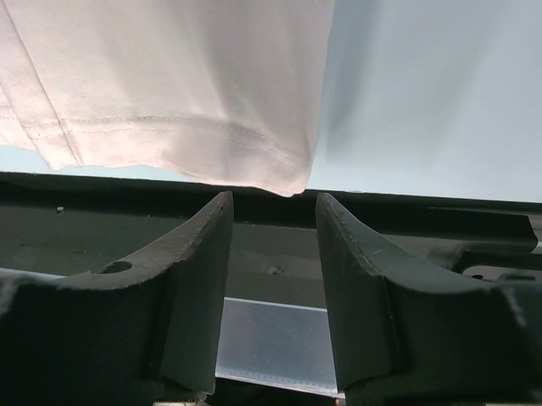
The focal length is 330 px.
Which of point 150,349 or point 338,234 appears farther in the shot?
point 338,234

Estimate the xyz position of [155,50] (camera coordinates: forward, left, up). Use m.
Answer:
(0.140, 0.050, 0.069)

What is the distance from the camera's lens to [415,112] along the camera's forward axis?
0.142 meters

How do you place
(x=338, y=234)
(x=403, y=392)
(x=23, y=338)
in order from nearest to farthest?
(x=23, y=338), (x=403, y=392), (x=338, y=234)

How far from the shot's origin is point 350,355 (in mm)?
94

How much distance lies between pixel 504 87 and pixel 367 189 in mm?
72

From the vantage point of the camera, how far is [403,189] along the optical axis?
0.170 m

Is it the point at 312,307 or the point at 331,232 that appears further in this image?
the point at 312,307

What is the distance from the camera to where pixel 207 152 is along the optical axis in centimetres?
17.1

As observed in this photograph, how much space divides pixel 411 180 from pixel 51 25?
0.178m

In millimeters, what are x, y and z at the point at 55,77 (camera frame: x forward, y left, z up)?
(154, 103, 63)

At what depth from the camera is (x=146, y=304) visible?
60 millimetres

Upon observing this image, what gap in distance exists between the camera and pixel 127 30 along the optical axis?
13.5 cm

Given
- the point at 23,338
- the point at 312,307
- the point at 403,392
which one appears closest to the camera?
the point at 23,338

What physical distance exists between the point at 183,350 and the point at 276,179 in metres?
0.110

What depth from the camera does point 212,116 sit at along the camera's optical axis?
0.515 ft

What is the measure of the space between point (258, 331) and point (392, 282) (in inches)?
9.58

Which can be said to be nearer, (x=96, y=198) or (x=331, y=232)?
(x=331, y=232)

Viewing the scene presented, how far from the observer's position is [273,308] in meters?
0.258

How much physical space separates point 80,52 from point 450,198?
19.1 cm

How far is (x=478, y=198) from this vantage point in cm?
16.6

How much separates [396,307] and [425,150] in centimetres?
11.4

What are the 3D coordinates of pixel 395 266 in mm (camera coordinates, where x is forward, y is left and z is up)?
(75, -28, -13)
